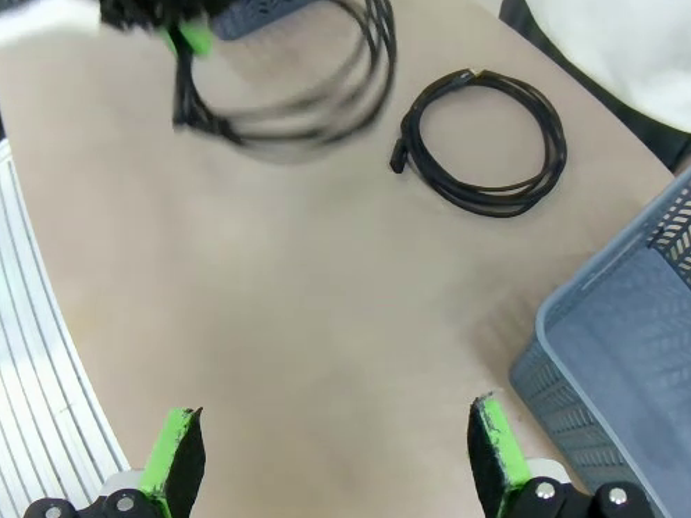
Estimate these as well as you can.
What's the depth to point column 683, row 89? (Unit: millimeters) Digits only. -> 441
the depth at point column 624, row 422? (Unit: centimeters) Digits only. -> 36.2
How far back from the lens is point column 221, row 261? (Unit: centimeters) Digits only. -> 45.2
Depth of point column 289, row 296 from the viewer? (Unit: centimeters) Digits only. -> 43.3
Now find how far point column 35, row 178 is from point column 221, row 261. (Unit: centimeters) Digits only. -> 28.7
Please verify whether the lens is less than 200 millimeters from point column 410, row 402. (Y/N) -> N
